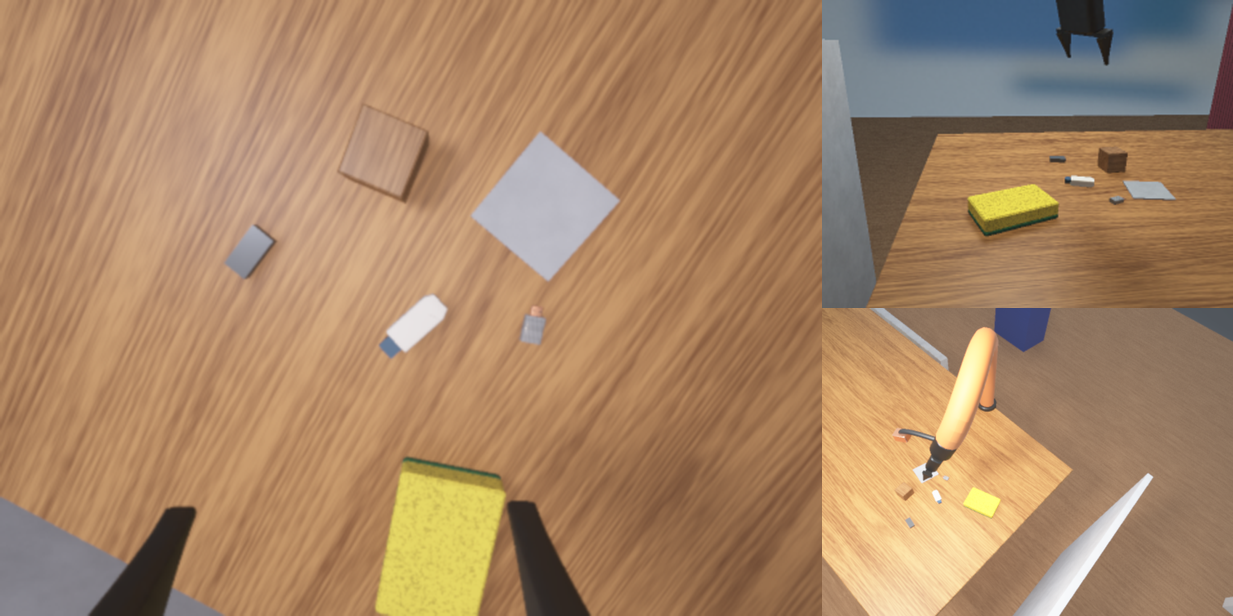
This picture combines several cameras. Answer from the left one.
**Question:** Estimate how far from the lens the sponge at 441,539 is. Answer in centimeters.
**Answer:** 31.7 centimeters.

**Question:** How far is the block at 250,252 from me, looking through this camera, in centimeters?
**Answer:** 30.9 centimeters.

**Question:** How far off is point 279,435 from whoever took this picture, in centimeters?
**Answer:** 33.8 centimeters.

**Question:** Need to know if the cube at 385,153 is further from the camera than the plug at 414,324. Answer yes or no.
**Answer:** No.

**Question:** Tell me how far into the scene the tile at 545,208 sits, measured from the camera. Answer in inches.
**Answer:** 11.8 inches.

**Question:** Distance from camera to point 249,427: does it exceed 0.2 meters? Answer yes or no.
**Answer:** Yes.

